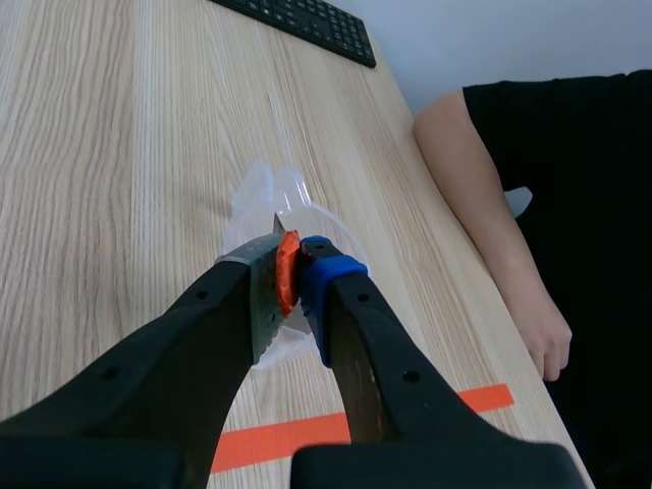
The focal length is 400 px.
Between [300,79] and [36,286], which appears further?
[300,79]

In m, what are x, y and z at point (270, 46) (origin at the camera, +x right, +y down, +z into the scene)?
(-0.081, -0.255, 0.514)

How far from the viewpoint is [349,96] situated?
54.6cm

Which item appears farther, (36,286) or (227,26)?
(227,26)

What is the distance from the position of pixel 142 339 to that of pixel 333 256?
0.052 meters

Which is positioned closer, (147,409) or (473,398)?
(147,409)

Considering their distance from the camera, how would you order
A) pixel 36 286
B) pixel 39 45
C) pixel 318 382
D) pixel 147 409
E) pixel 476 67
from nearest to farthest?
pixel 147 409, pixel 36 286, pixel 318 382, pixel 39 45, pixel 476 67

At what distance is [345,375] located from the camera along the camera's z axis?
87 millimetres

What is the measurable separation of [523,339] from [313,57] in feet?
1.492

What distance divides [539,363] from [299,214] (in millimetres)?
362

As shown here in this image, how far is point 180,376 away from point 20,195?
10.07 inches

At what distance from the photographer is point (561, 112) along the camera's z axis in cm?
47.5

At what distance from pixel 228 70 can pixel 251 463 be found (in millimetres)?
386

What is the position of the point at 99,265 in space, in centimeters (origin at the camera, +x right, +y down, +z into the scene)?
(-15.0, 1.5, 25.4)

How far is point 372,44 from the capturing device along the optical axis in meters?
0.687

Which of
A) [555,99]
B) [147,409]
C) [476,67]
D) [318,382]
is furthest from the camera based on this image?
[476,67]

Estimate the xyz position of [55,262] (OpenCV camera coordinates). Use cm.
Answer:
(-17.0, 1.2, 24.2)

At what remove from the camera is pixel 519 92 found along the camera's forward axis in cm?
49.6

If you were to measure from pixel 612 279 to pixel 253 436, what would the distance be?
1.435ft

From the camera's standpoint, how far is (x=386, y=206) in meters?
0.448

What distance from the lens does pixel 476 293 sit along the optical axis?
0.445 metres

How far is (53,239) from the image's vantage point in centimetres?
24.9

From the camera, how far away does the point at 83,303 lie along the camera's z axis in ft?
0.779
